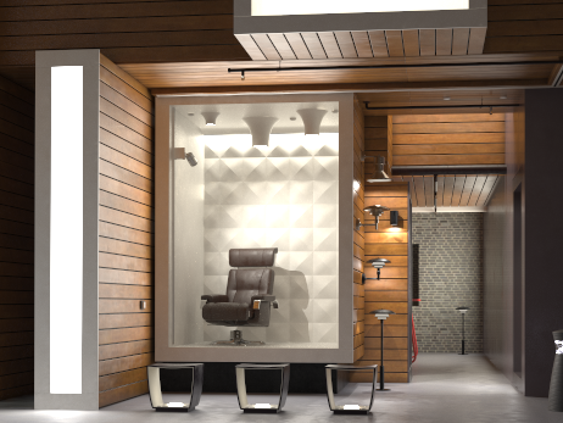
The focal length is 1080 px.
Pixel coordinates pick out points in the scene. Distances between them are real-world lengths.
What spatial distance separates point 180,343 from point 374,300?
2366 millimetres

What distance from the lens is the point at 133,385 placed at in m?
10.2

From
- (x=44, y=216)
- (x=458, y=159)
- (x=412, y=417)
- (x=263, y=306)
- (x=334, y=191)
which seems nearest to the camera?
(x=412, y=417)

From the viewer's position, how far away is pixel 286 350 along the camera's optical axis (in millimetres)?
10691

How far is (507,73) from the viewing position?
1020 centimetres

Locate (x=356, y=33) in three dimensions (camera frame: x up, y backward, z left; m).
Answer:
(1.41, -8.73, -0.60)

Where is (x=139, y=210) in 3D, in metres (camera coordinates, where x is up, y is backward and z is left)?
(0.01, -10.56, 1.38)

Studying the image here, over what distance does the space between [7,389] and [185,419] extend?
2.62 meters

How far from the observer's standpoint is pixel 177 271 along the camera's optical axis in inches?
444

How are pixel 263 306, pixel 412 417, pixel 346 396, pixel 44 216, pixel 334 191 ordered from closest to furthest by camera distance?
1. pixel 412 417
2. pixel 44 216
3. pixel 346 396
4. pixel 263 306
5. pixel 334 191

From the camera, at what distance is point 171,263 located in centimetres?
1103

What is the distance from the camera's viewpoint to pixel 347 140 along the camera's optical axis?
10785 mm

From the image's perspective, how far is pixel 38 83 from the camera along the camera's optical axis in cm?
944

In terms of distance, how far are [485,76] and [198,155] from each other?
360cm

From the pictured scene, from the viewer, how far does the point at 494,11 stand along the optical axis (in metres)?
9.43

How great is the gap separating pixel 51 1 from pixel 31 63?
592mm

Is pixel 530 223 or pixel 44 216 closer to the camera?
pixel 44 216

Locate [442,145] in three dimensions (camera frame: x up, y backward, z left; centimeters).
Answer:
(83, -1377, -205)

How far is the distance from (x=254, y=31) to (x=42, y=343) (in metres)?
3.19

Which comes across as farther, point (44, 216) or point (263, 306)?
point (263, 306)

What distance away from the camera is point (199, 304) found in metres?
12.3

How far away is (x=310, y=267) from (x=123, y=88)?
342cm

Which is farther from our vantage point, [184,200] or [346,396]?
[184,200]
